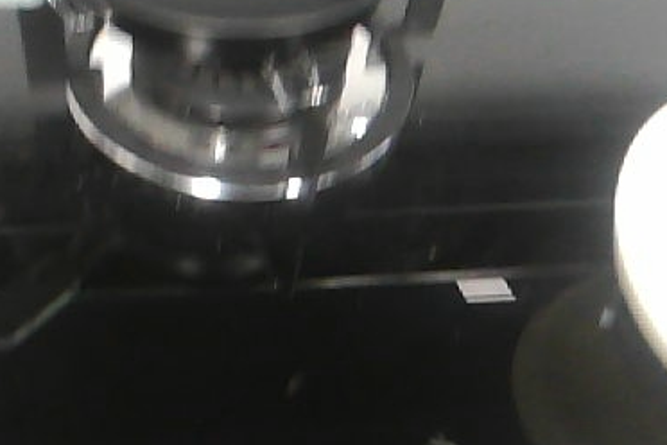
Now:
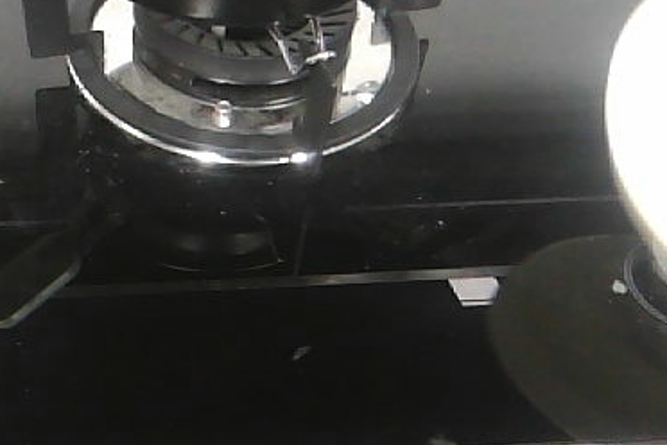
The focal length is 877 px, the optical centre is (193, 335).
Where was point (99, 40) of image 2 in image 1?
[97, 75]
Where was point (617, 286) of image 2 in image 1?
[607, 314]
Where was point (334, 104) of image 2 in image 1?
[328, 137]
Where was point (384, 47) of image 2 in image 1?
[379, 71]
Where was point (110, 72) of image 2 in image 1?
[109, 100]
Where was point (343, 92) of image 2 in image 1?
[336, 120]
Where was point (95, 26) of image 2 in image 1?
[94, 56]
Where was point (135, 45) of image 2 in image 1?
[133, 74]
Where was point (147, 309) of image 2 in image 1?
[145, 338]
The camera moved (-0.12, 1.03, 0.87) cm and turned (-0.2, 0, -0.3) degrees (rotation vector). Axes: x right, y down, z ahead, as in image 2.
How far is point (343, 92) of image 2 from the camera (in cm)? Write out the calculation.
In image 1: (336, 120)
Lens distortion: small
Corrected for the turn = (336, 120) rotated by (0.2, 0, 0.3) degrees = (337, 118)
Shift in y = 118 − 92 = 26 px
Pixels from centre = 118 − 335 = -217 px
Depth = (focal length × move down − pixels from centre × move ahead) / shift = (877 × 1.03 − (-217) × 0.87) / 26 = (903.31 − (-188.79)) / 26 = 1092.1 / 26 = 42.0 cm
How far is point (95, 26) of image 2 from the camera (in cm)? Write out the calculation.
In image 1: (94, 56)
Lens distortion: small
Corrected for the turn = (94, 56) rotated by (0.2, 0, 0.3) degrees = (95, 52)
Shift in y = 52 − 26 = 26 px
Pixels from centre = 52 − 335 = -283 px
Depth = (focal length × move down − pixels from centre × move ahead) / shift = (877 × 1.03 − (-283) × 0.87) / 26 = (903.31 − (-246.21)) / 26 = 1149.52 / 26 = 44.2 cm
